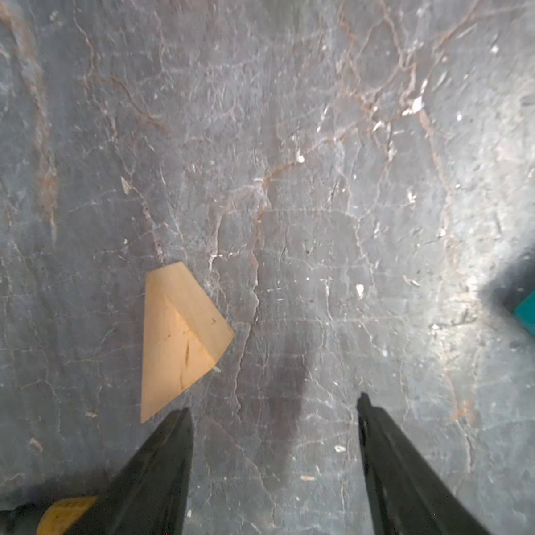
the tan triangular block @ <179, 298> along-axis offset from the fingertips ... 5 cm
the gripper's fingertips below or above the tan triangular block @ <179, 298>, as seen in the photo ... Below
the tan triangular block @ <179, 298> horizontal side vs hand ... Left
